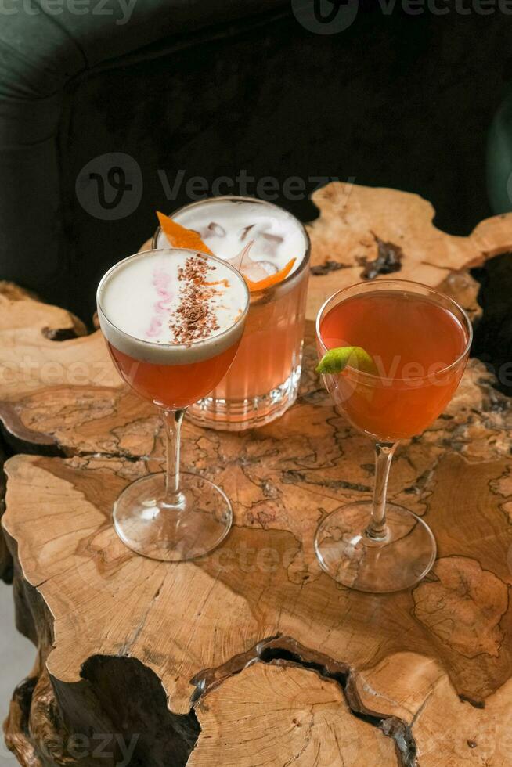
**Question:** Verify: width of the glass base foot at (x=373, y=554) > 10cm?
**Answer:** No

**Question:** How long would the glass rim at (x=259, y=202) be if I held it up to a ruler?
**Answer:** ~8.4cm

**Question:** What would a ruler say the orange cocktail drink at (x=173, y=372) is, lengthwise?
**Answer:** ~16.9cm

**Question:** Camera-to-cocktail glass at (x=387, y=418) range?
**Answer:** ~77.1cm

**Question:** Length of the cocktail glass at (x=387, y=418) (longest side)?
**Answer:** ~16.5cm

